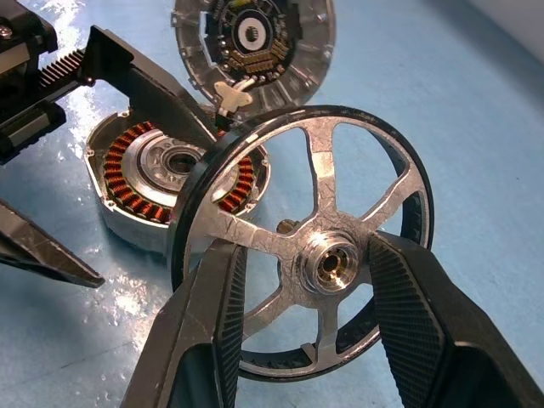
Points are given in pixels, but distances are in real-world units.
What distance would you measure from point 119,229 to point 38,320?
54 mm

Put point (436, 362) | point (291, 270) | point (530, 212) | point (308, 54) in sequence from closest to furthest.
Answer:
point (436, 362) → point (291, 270) → point (308, 54) → point (530, 212)

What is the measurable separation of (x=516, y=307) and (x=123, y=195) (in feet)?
0.885

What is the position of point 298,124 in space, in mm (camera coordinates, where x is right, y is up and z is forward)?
(8, 21, 87)

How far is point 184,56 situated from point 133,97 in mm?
32

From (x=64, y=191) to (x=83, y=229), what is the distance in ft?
0.092

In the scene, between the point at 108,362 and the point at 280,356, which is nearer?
the point at 280,356

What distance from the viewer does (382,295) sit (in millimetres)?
83

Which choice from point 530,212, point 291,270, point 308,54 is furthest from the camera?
point 530,212

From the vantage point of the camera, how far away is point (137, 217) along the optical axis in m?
0.166

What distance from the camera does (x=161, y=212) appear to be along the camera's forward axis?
17.1cm

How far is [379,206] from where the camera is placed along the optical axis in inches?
3.87

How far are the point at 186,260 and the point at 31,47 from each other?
11.8cm

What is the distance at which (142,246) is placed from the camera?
0.183 m

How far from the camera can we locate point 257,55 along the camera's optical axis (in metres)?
0.152

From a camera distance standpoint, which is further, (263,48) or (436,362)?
(263,48)

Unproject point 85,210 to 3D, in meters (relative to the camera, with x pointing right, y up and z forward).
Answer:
(-0.104, -0.003, 0.191)

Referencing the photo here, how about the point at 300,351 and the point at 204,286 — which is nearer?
the point at 204,286

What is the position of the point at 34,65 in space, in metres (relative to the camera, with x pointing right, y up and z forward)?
(-0.098, 0.058, 0.140)

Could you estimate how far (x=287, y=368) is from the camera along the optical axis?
10.1 centimetres

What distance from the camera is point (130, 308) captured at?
0.168 m

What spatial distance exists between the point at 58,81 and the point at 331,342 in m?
0.157

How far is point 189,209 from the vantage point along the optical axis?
0.272 feet
